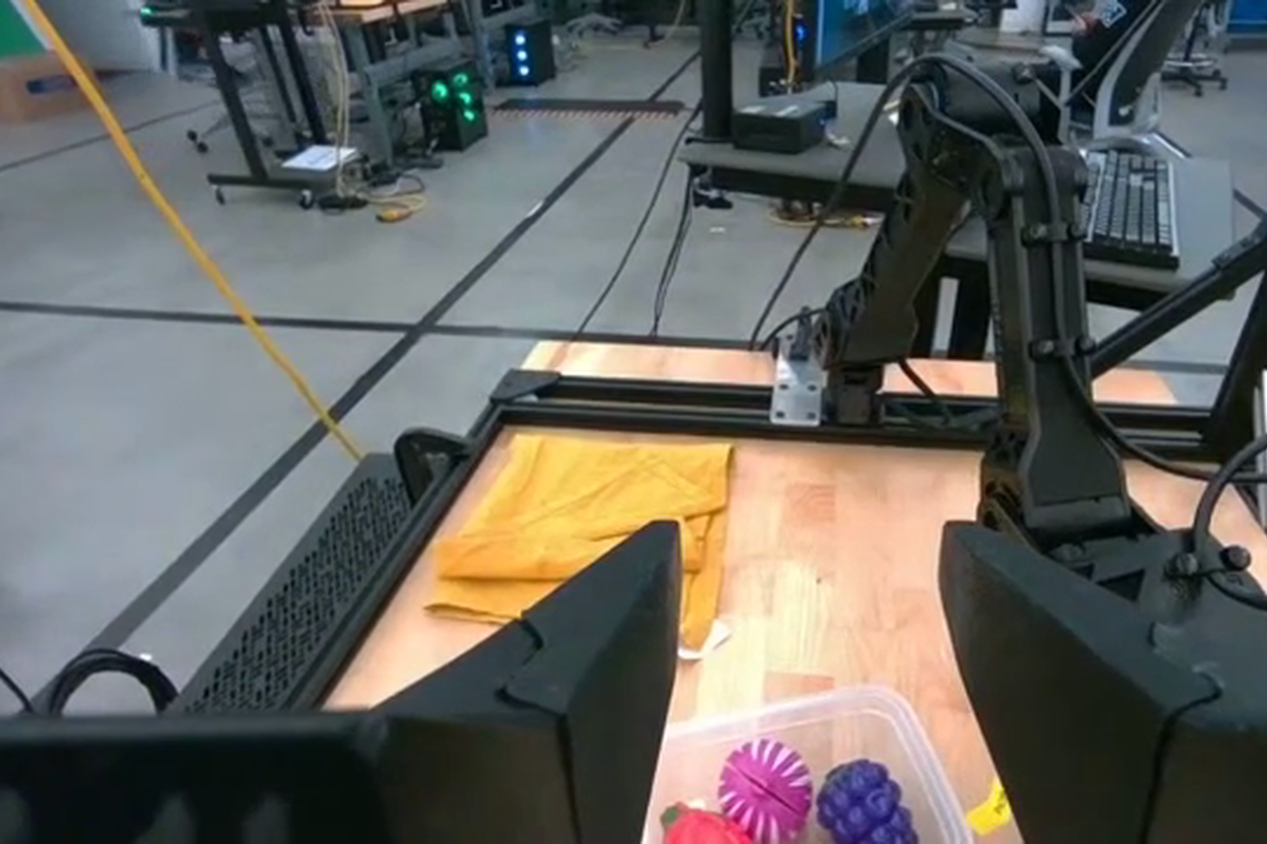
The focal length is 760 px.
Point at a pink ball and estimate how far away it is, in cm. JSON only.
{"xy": [766, 774], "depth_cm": 42.8}
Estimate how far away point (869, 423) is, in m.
0.775
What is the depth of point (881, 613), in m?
0.589
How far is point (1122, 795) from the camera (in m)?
0.064
